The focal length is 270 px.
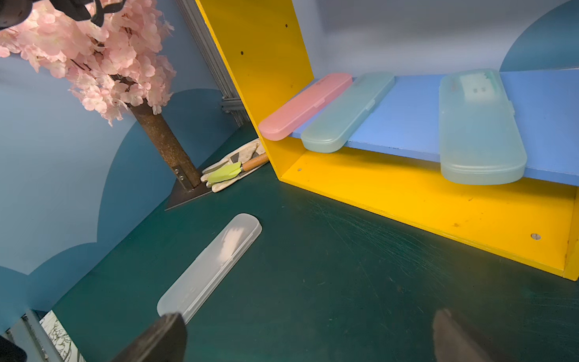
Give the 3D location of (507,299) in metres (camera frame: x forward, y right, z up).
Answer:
(0.306, 0.262, -0.132)

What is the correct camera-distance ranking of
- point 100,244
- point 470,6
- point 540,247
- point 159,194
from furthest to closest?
point 159,194, point 100,244, point 470,6, point 540,247

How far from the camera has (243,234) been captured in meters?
0.53

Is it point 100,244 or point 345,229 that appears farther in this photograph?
point 100,244

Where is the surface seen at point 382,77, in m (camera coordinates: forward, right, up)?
(0.481, 0.174, 0.178)

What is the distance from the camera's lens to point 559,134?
0.880 feet

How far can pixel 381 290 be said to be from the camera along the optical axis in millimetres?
366

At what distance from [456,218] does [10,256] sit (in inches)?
33.57

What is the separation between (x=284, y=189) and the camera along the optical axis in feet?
2.00

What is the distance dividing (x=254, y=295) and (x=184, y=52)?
2.202 ft

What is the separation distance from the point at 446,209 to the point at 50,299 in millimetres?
848

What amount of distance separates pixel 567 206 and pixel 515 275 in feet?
0.42

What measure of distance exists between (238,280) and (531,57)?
0.64 metres

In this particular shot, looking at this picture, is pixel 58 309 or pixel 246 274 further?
pixel 58 309

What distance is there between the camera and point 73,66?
0.49 metres

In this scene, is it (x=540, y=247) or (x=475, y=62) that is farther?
(x=475, y=62)

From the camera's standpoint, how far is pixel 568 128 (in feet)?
0.89

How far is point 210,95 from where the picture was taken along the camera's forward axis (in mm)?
858

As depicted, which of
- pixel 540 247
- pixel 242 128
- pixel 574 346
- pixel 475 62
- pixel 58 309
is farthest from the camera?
pixel 242 128

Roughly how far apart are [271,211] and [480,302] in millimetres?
382

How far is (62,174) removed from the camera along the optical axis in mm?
619

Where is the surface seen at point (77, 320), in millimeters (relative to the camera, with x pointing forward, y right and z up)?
(544, -412, -254)

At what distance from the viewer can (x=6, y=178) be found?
0.56 m
